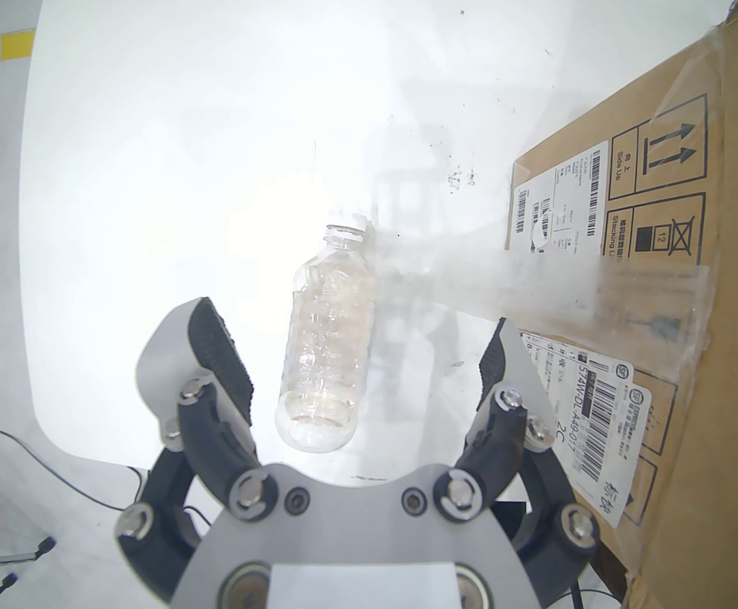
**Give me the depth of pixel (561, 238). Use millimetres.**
169

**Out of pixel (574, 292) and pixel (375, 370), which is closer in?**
pixel (574, 292)

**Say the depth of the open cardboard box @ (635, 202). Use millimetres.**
115

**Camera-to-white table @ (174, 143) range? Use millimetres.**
224

